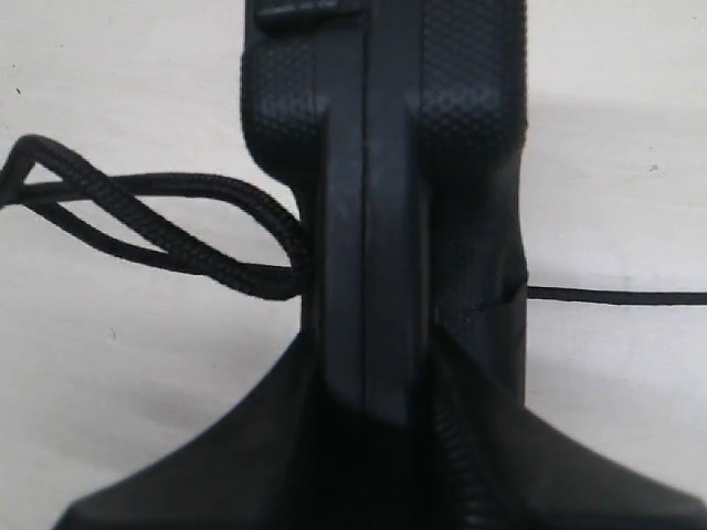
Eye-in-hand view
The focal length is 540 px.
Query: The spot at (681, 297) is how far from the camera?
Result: It's about 28.2 cm away.
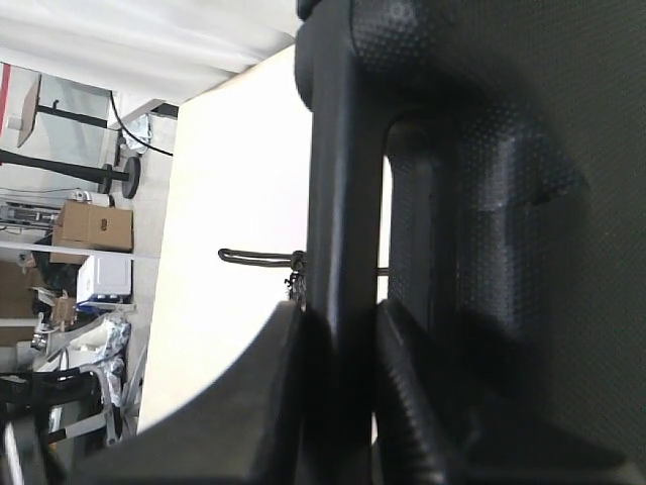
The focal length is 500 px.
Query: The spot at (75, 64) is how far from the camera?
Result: It's about 71.6 cm away.
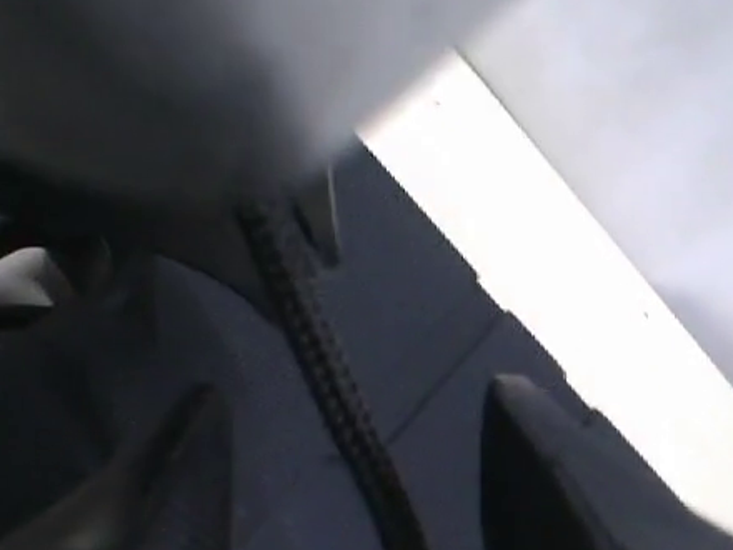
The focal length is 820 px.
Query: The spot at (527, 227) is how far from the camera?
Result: It's about 37.6 cm away.
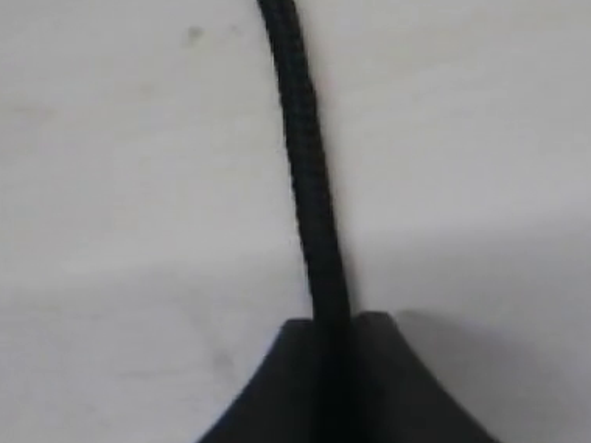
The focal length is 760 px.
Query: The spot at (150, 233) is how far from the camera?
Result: It's about 13.3 cm away.
